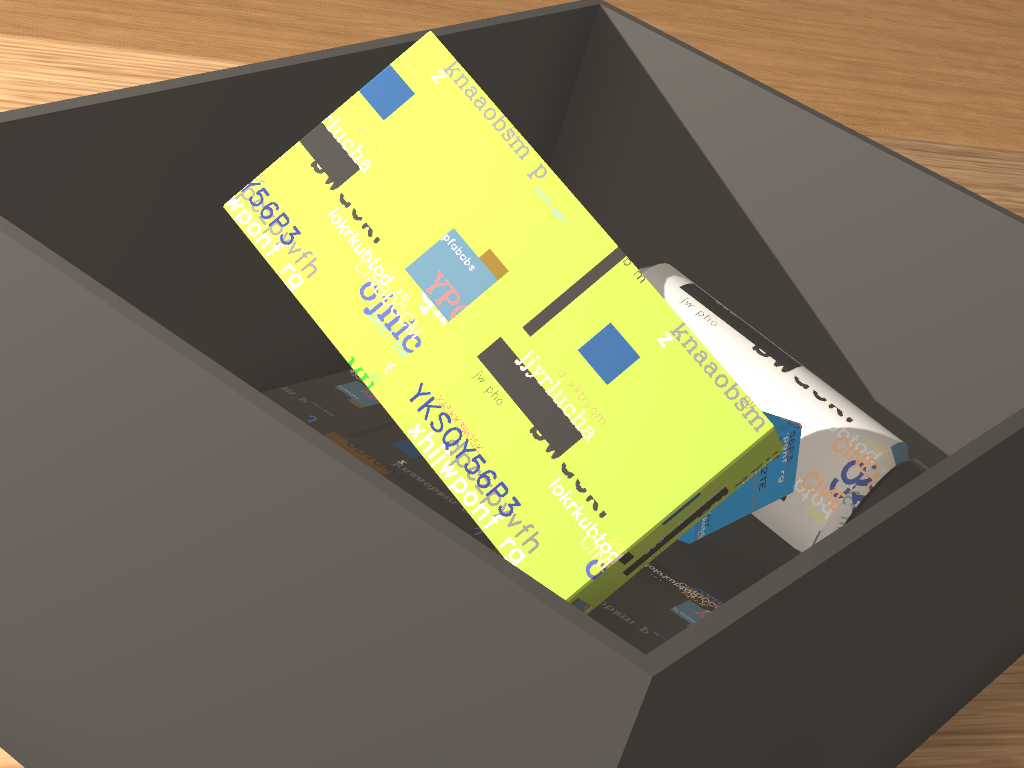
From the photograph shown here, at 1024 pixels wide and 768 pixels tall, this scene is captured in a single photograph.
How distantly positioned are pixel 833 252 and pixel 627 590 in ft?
0.758

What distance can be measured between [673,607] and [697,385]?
10.4 cm

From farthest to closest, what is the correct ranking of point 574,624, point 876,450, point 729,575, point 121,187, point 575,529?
point 729,575
point 876,450
point 121,187
point 575,529
point 574,624

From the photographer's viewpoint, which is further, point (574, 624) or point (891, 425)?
point (891, 425)

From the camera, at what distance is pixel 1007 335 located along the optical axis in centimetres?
85.5

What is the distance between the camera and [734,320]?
843mm

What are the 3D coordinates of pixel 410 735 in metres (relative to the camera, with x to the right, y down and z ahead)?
(-0.027, 0.094, 0.556)

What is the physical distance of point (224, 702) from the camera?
597mm

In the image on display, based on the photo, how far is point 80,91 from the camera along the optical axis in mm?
1112

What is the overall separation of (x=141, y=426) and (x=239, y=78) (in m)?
0.203

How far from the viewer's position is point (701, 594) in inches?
29.28

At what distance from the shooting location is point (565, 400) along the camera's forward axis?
0.667m

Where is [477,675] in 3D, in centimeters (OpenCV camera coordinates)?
(-0.9, 7.5, 53.6)

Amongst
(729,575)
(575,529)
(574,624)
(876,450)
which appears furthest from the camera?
(729,575)

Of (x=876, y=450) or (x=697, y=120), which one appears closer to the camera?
(x=876, y=450)

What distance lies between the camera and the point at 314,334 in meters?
0.879

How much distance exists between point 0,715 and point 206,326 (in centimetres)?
20.2

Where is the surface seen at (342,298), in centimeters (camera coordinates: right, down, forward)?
(-5.6, -2.8, 69.0)

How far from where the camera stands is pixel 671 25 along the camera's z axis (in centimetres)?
369.7

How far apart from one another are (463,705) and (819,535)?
29.7 centimetres

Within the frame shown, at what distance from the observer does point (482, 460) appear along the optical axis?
2.194 feet

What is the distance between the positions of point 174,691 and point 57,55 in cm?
61.8
